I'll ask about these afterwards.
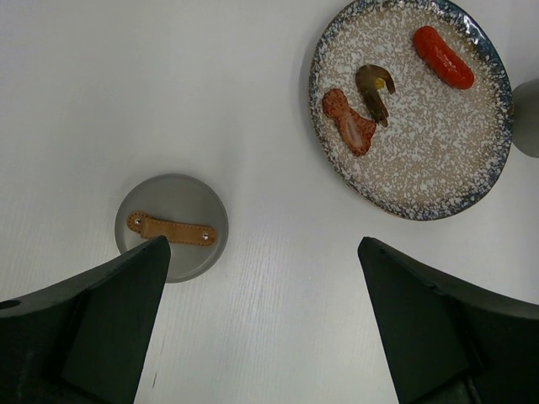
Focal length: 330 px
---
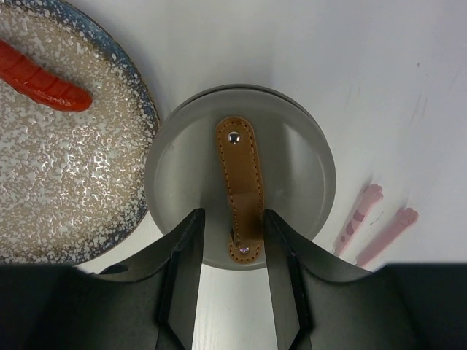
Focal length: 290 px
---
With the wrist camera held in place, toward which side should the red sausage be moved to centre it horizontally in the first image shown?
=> left
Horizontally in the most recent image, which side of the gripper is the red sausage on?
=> left
